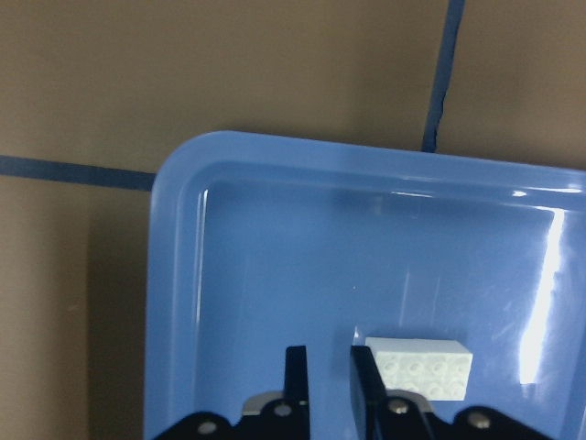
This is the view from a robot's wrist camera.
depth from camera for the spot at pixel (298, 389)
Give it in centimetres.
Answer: 13.0
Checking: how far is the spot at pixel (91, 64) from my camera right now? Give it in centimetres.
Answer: 21.1
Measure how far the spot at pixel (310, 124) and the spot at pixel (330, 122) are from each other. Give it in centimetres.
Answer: 1.2
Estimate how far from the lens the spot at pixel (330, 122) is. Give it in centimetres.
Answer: 23.9
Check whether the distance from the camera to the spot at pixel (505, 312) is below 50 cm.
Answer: yes
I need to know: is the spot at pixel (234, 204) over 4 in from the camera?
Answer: yes
